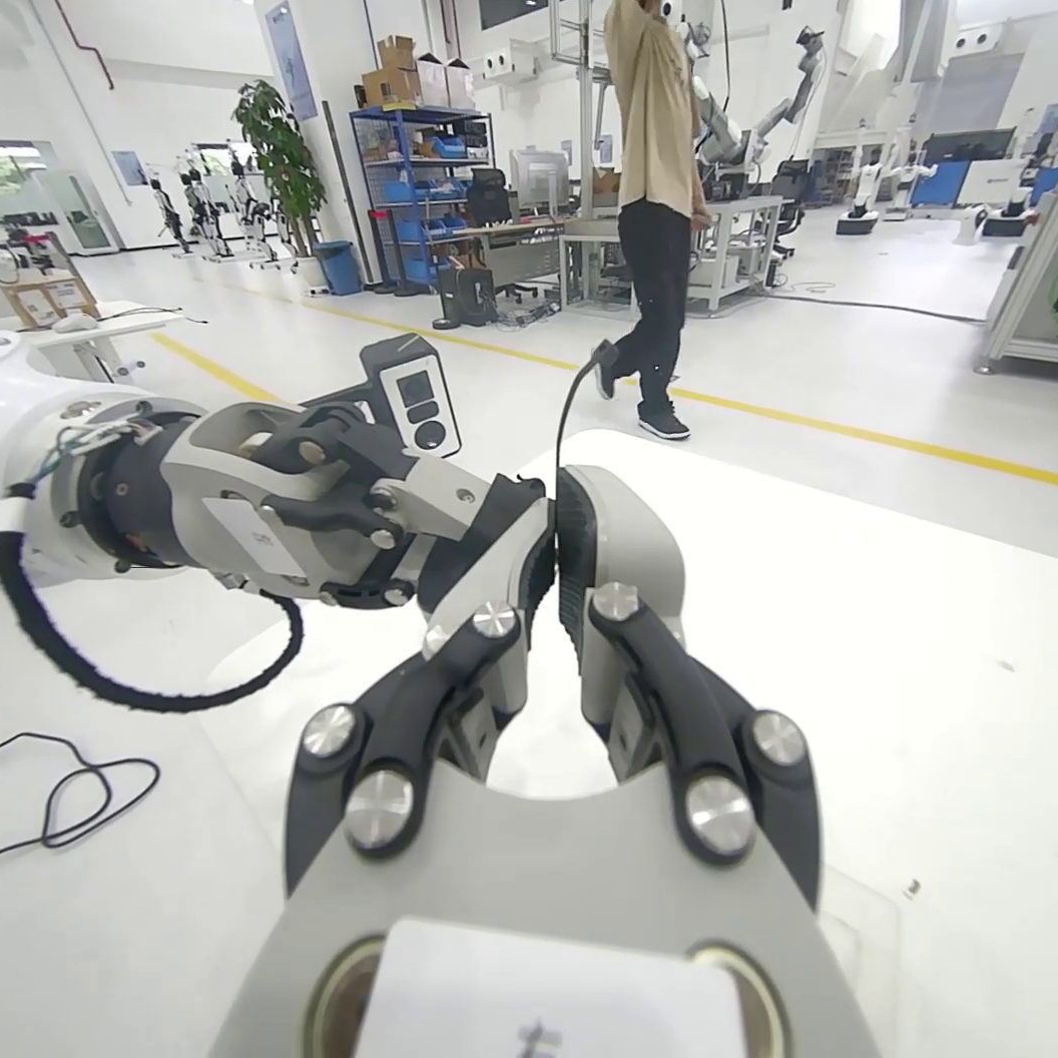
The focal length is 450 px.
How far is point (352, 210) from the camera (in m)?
4.59
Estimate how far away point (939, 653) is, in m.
0.36
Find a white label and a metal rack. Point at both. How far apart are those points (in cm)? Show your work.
White label: pixel (450, 990), depth ≈ 4.4 cm
Metal rack: pixel (410, 188), depth ≈ 434.6 cm
Difference in the image plane ≈ 333.9 cm
Depth difference = 434.6 − 4.4 = 430.2 cm
Distance = √(difference in the image plane² + depth difference²) = √(333.9² + 430.2²) = 544.6 cm
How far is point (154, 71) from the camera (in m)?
4.91
